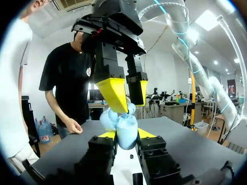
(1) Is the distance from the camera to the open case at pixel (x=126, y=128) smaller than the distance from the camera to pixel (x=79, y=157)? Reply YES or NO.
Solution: YES
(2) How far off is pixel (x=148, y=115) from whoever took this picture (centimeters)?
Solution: ~246.8 cm
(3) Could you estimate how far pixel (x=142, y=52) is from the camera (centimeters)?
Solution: ~13.9 cm
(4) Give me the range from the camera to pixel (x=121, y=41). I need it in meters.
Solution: ~0.101 m
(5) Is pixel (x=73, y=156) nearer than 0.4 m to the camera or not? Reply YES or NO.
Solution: YES
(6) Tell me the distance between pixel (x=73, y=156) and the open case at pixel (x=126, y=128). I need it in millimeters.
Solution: ~271 mm
